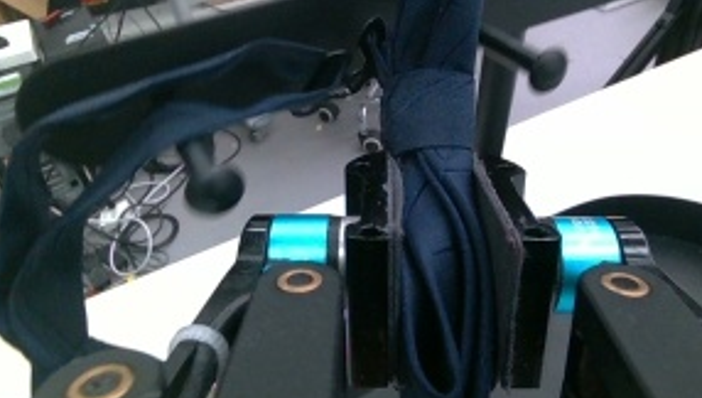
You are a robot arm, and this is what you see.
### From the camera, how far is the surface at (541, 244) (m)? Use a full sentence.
From the lens, the surface at (541, 244) is about 0.076m away.

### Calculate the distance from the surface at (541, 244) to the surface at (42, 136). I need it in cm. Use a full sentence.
A string stretched from the surface at (541, 244) to the surface at (42, 136) would measure 9.1cm.

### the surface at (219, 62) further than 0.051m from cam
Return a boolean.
True

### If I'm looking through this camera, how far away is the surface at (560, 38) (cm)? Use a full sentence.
From the lens, the surface at (560, 38) is about 192.9cm away.

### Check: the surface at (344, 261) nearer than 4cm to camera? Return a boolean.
False

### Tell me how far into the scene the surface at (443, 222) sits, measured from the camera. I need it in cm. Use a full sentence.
The range from the camera to the surface at (443, 222) is 8.9cm.

